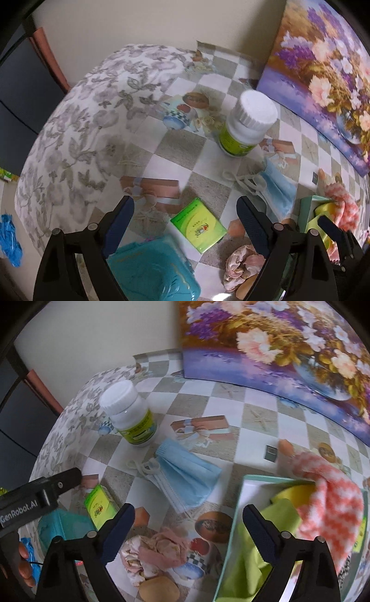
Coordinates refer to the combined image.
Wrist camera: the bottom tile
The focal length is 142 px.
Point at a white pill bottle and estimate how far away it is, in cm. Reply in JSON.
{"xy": [129, 415], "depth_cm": 15.9}
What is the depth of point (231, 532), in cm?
12.9
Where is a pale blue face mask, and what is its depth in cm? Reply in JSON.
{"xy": [185, 477], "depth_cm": 17.1}
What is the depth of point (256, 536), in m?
0.081
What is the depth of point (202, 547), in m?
0.155
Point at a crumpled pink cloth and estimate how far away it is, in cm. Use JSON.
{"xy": [155, 553], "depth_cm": 13.8}
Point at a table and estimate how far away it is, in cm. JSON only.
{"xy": [233, 398], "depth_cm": 23.8}
